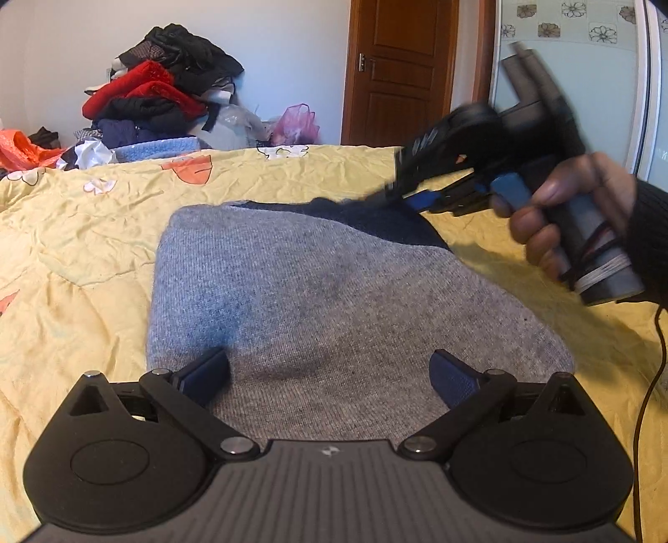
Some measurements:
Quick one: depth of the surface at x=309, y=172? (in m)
Approximately 0.47 m.
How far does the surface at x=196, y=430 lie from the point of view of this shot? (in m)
Approximately 0.06 m.
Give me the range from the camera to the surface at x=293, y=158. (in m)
Approximately 0.52 m.
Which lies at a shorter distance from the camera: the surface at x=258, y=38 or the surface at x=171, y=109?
The surface at x=171, y=109.
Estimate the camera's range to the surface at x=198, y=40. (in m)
Approximately 1.41 m.
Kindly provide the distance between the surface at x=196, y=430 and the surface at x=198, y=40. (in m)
Approximately 2.17 m.
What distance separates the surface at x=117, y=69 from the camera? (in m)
Approximately 1.25 m.
